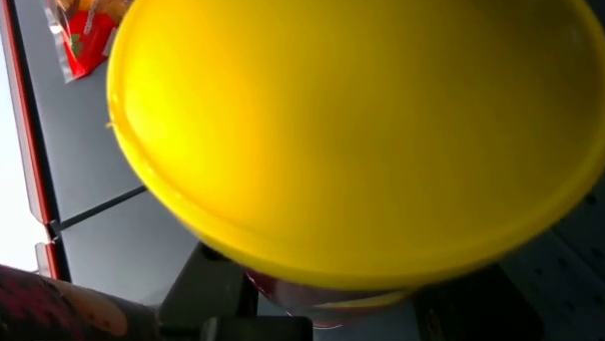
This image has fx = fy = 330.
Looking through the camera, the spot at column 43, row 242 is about two hundred sixty-one millimetres away.
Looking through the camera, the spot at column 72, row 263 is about two hundred fifty-one millimetres away.
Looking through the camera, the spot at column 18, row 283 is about one hundred sixteen millimetres away.
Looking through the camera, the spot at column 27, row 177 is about two hundred eighty-eight millimetres away.
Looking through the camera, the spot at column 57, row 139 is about three hundred eight millimetres away.
